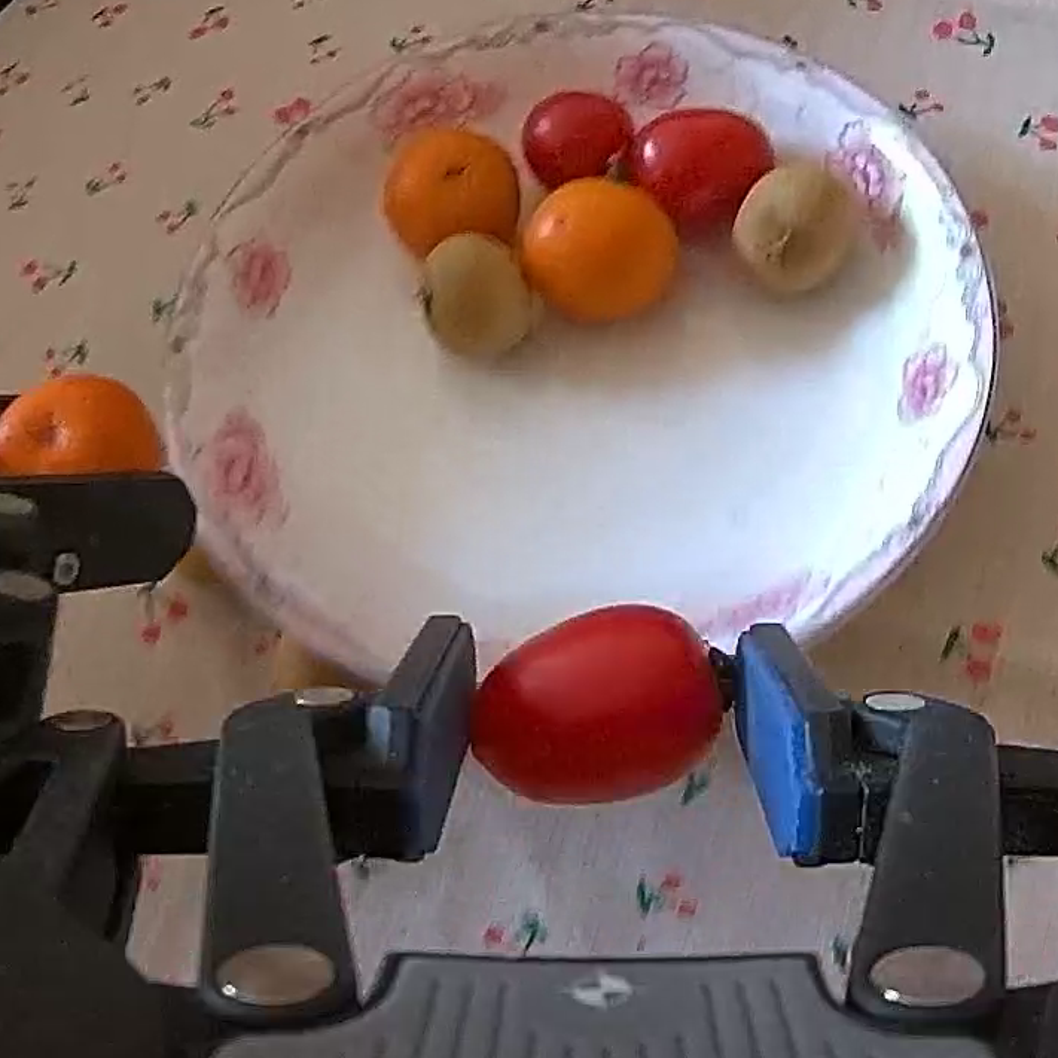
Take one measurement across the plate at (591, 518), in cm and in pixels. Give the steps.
Physical span ≈ 18.4 cm
Opposite edges: (169, 370), (992, 297)
Span in the image = sqrt((992 - 169)^2 + (370 - 297)^2) = 826 px
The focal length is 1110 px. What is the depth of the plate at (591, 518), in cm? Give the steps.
Depth = focal length * physical span / span in the image = 1110 * 18.4 / 826 = 24.7 cm
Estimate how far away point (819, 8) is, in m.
0.322
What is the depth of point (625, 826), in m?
0.212
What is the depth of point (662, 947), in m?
0.199
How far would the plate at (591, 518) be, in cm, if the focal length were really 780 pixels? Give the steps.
Depth = focal length * physical span / span in the image = 780 * 18.4 / 826 = 17.4 cm
